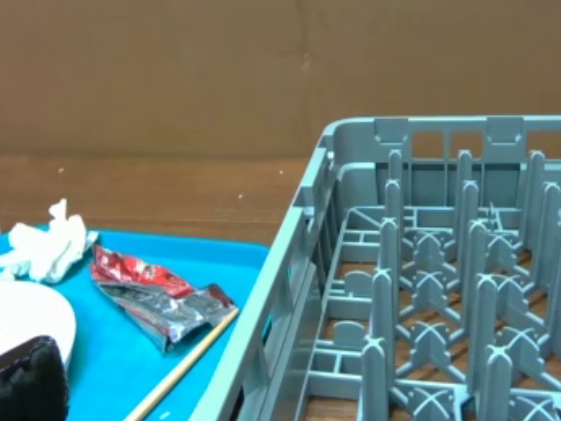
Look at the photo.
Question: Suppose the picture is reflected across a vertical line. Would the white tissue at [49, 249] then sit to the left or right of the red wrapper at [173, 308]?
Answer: Right

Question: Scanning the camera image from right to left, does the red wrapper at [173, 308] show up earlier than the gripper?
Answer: No

